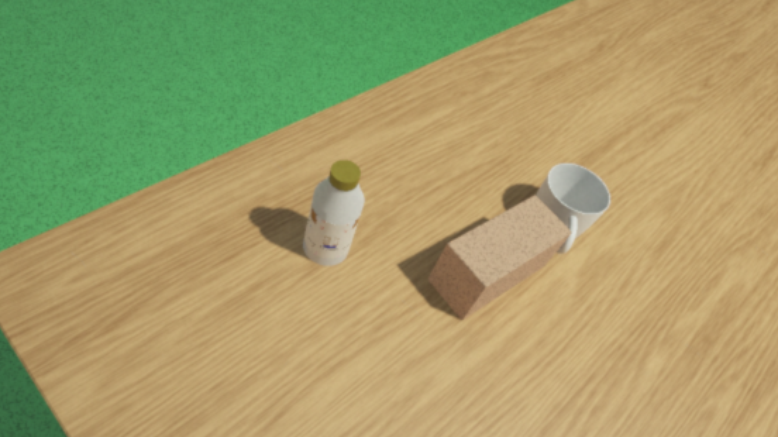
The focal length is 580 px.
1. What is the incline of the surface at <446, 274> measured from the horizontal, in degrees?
90
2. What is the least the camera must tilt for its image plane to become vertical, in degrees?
50
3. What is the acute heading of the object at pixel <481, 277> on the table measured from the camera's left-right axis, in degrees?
38
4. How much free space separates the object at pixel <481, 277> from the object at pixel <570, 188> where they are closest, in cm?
0.5
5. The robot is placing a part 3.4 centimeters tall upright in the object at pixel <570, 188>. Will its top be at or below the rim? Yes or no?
Yes
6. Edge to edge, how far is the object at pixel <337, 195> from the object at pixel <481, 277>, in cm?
9.7
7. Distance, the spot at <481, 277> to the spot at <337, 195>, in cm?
17.0
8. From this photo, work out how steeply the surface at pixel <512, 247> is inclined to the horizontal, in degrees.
0
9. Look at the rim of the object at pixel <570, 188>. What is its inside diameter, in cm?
8.0
